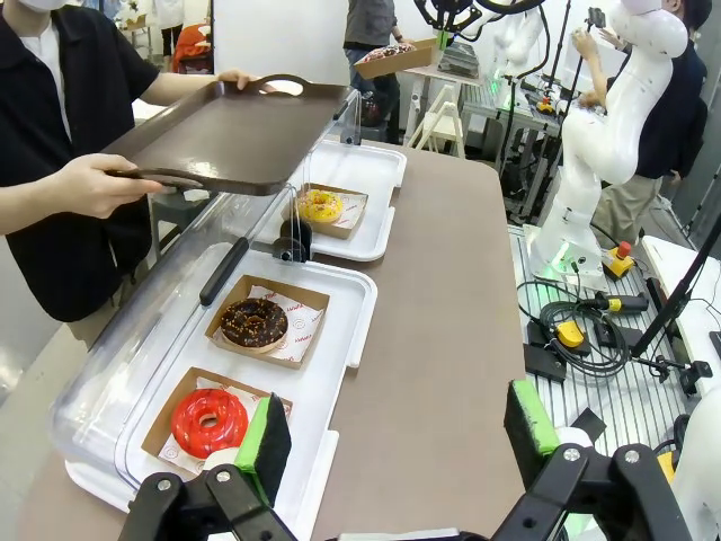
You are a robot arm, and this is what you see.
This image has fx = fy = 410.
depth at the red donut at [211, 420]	0.435 metres.
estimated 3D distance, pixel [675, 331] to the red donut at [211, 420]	1.113 metres.
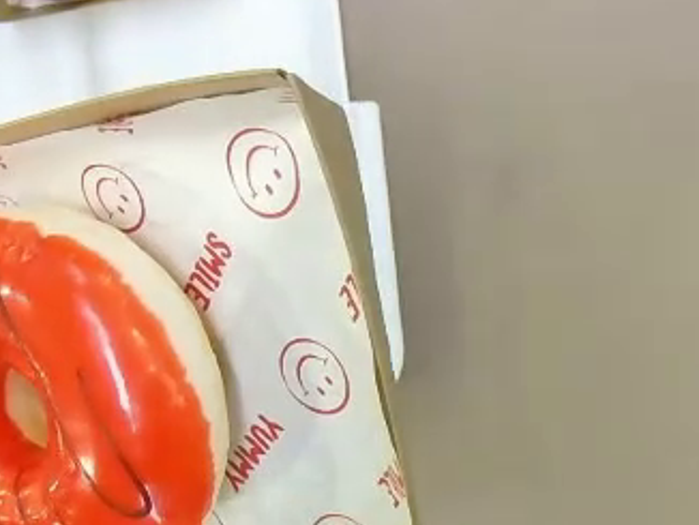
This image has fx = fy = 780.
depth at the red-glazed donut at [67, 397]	0.147 metres.
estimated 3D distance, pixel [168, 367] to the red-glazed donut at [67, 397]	0.022 metres.
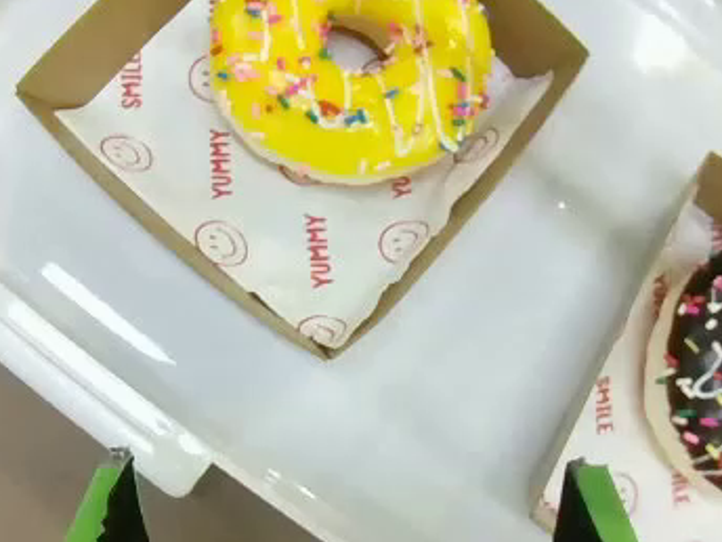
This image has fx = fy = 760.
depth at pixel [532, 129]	0.245 metres.
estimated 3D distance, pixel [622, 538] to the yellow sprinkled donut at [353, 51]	0.185 metres.
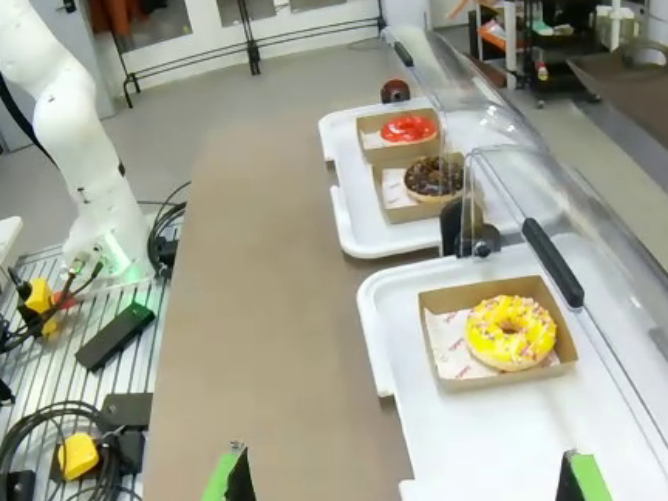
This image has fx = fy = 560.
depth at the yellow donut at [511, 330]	0.559 metres.
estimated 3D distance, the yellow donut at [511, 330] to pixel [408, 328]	0.113 metres.
